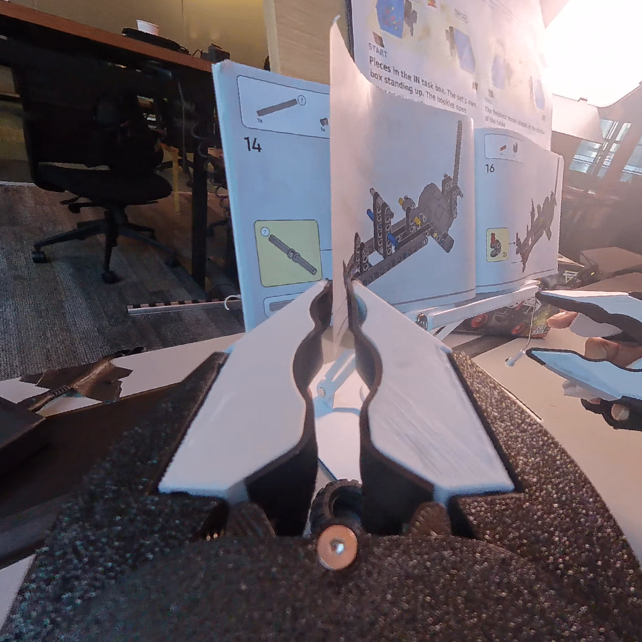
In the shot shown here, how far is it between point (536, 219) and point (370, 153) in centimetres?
22.7

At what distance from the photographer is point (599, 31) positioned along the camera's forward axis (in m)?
0.457

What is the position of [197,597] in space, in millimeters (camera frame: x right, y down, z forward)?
(-16, 36, 48)

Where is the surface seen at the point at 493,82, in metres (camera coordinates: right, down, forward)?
(0.142, -0.194, 0.280)

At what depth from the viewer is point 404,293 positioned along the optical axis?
22.0 centimetres

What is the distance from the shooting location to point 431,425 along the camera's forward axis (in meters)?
0.075

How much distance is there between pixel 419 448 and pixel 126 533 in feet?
0.173

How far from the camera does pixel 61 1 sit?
254.3cm

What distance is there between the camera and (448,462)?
0.219 ft

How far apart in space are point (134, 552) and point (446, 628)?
0.046 m

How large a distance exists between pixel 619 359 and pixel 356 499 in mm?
251

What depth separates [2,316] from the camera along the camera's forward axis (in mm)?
1522

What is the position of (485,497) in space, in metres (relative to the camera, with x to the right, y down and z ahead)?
(0.030, 0.031, 0.061)

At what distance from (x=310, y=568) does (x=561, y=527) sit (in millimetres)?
41

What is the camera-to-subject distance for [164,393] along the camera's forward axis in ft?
1.189

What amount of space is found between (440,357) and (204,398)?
0.198 ft

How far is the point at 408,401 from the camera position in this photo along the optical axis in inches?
3.18

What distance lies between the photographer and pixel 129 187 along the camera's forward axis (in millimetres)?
1875
